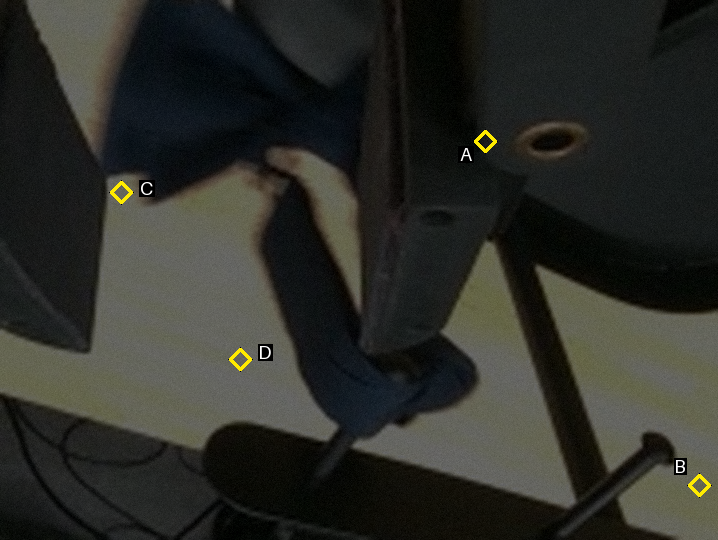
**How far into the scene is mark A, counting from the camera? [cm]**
7.3 cm.

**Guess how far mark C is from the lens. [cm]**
35.1 cm.

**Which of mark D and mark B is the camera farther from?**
Mark B.

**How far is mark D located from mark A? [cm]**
37.3 cm.

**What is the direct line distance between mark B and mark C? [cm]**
42.6 cm.

